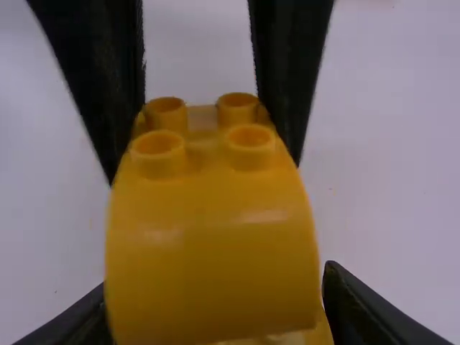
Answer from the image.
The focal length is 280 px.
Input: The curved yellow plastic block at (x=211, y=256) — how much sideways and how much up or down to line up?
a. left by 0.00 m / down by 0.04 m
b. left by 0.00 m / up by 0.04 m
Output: b. left by 0.00 m / up by 0.04 m
